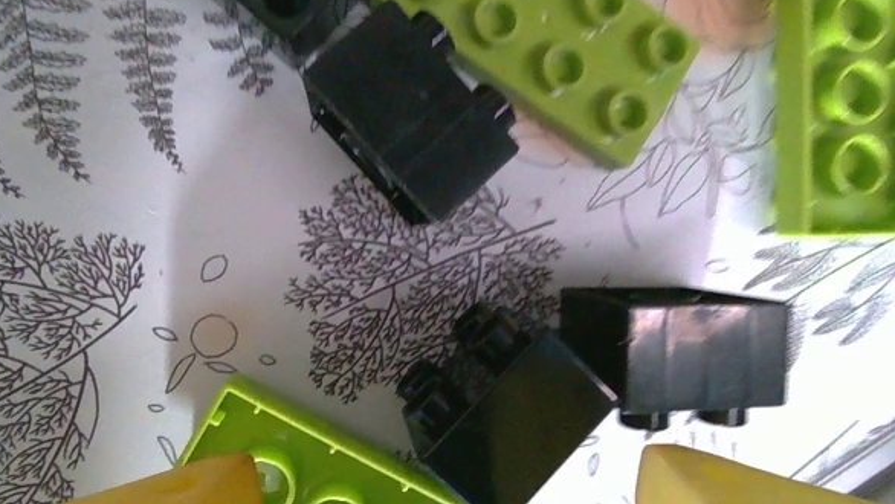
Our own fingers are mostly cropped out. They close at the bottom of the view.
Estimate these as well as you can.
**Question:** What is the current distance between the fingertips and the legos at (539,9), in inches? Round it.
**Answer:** 4

